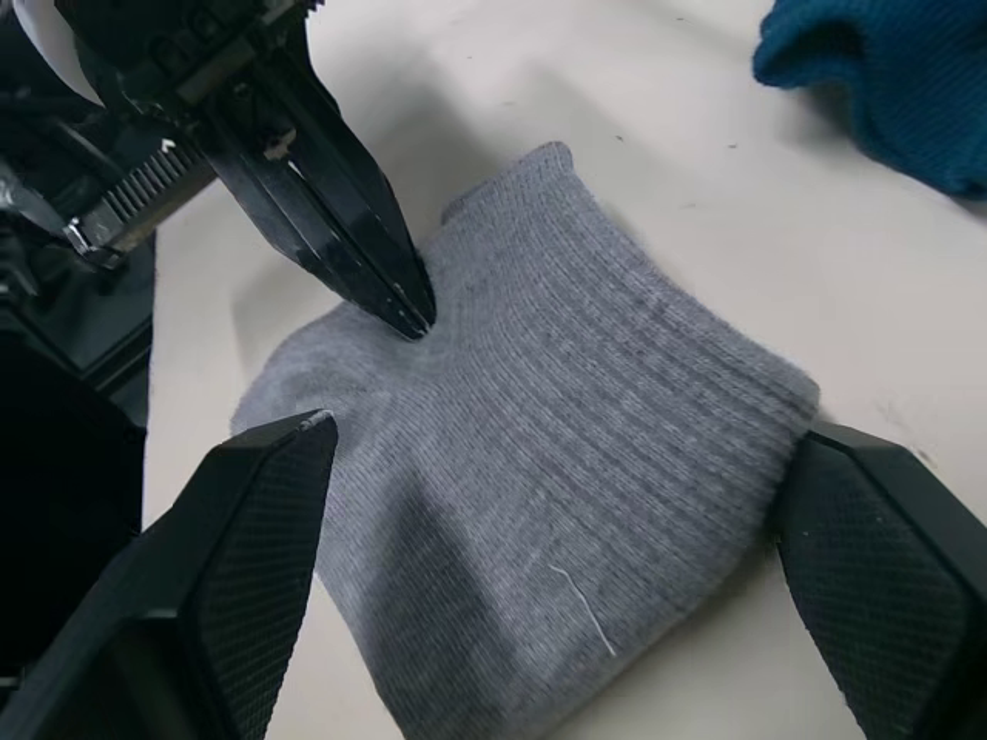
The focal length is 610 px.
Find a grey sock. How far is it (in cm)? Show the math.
Position in the image: (560, 466)
Endpoints: (336, 602), (699, 305)
Apparent size = √((699 − 336)² + (602 − 305)²) = 469 px
Actual size ≈ 7.8 cm
Depth = focal length × actual size / apparent size = 610 × 7.8 / 469 = 10.1 cm
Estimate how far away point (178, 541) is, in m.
0.06
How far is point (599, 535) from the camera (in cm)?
8.8
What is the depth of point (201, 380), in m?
0.20
